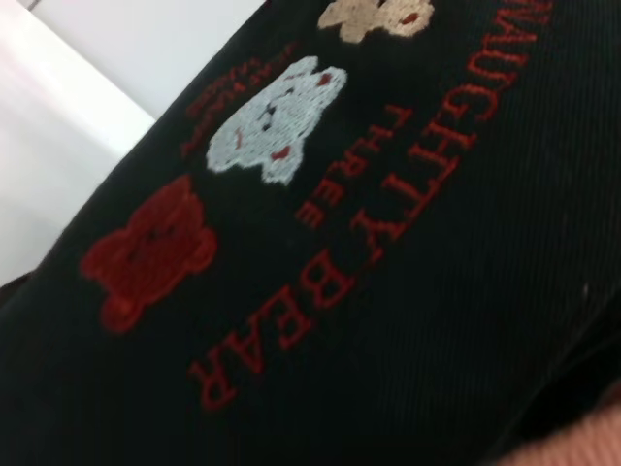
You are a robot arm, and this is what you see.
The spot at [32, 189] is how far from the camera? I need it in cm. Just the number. 50.9
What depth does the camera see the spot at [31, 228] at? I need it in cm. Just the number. 52.4
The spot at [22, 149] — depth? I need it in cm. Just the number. 49.0
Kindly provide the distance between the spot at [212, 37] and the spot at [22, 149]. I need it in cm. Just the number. 25.8
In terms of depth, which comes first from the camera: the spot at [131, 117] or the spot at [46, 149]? spot at [46, 149]
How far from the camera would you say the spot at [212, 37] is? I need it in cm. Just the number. 65.8
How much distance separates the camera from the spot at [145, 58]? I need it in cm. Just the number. 64.8
